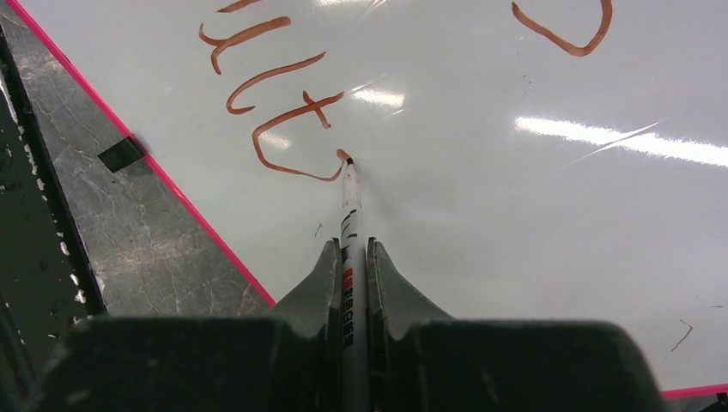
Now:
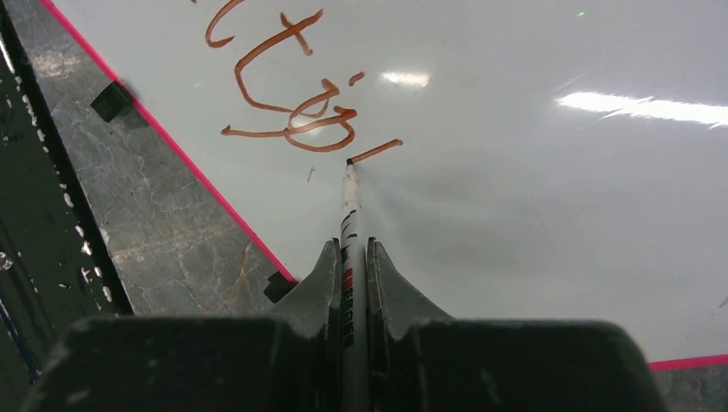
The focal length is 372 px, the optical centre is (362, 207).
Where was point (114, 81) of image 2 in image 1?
[127, 136]
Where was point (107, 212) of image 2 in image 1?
[105, 260]
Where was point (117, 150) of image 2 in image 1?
[118, 198]
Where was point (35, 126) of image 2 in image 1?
[35, 175]
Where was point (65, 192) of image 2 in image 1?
[62, 241]
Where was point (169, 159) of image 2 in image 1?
[171, 206]
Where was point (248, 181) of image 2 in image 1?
[256, 233]
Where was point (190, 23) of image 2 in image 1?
[213, 91]
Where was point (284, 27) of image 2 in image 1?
[307, 103]
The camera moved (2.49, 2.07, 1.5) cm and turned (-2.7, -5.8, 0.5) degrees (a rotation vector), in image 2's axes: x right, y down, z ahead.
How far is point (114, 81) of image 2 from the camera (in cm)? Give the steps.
In image 1: (127, 136)
Lens distortion: small
With the camera's turn undone = (127, 136) rotated by (2.7, 5.8, -0.5) degrees = (174, 124)
Parallax in x = 174 − 114 = 60 px
Pixels from centre = 174 − 362 = -188 px
Depth = (focal length × move right − pixels from centre × move ahead) ÷ parallax = (372 × 2.49 − (-188) × 1.5) ÷ 60 = (926.28 − (-282)) ÷ 60 = 1208.28 ÷ 60 = 20.1 cm
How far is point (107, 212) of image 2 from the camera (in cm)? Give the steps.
In image 1: (105, 260)
Lens distortion: small
With the camera's turn undone = (105, 260) rotated by (2.7, 5.8, -0.5) degrees = (159, 241)
Parallax in x = 159 − 107 = 52 px
Pixels from centre = 159 − 362 = -203 px
Depth = (focal length × move right − pixels from centre × move ahead) ÷ parallax = (372 × 2.49 − (-203) × 1.5) ÷ 52 = (926.28 − (-304.5)) ÷ 52 = 1230.78 ÷ 52 = 23.7 cm
